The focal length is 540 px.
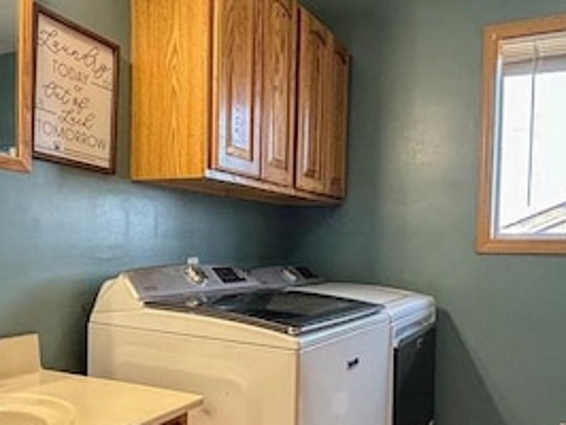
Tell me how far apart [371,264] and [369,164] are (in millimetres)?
490

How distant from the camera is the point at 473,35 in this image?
8.38ft

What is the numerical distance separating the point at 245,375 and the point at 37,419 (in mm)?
474

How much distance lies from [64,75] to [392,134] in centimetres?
161

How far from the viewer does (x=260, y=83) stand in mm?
1954

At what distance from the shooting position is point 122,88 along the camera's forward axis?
1.74m

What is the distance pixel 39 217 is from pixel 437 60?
1.93m

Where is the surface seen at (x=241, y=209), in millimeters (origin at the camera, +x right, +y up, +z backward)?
(-197, -1, -2428)

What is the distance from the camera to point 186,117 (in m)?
1.69

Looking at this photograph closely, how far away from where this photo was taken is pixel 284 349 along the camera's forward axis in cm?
123

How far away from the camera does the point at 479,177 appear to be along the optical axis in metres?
2.48

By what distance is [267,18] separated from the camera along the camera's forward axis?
2.00 meters

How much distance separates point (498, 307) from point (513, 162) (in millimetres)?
647

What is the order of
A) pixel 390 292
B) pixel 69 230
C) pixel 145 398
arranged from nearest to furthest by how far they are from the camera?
pixel 145 398 → pixel 69 230 → pixel 390 292

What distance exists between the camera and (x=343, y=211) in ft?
9.05

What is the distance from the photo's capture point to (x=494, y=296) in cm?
243

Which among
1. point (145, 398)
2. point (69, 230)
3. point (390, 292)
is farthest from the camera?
point (390, 292)

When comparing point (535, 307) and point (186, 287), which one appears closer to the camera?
point (186, 287)

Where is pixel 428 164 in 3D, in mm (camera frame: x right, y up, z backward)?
(664, 202, -2594)

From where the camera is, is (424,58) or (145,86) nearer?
(145,86)

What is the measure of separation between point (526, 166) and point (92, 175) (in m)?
1.86

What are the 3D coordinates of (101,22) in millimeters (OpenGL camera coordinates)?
(-564, 569, -1691)

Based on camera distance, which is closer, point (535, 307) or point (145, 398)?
point (145, 398)
